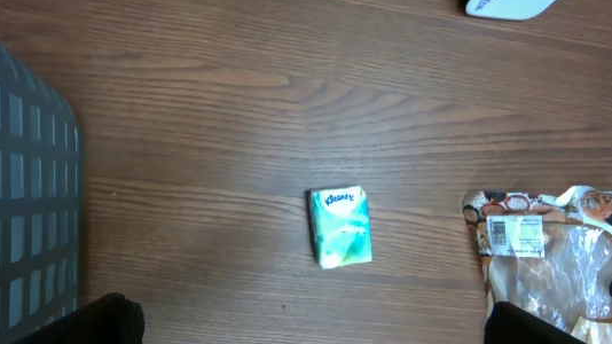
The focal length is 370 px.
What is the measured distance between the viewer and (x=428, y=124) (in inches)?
15.84

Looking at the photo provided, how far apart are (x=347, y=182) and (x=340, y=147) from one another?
0.123 ft

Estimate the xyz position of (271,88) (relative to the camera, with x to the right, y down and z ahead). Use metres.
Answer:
(-0.035, -0.084, 0.383)

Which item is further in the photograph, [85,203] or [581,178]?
[581,178]

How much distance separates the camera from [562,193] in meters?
0.419

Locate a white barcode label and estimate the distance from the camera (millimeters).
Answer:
[516,235], 392 millimeters

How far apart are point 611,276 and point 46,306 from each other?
0.521m

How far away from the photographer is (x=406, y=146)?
0.398 meters

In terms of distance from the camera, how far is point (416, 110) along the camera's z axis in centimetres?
40.2

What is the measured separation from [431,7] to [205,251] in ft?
1.160

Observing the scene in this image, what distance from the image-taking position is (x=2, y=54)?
21.9 cm

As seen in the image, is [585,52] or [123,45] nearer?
[123,45]

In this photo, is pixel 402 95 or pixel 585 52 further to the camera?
pixel 585 52

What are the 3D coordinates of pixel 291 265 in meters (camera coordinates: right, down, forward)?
(-0.014, 0.095, 0.375)

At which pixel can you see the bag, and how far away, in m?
(554,281), 0.391 m

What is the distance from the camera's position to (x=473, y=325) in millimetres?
397

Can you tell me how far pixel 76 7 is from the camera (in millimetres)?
363

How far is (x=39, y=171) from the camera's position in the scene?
0.244 meters

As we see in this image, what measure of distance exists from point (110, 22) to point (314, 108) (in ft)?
0.706
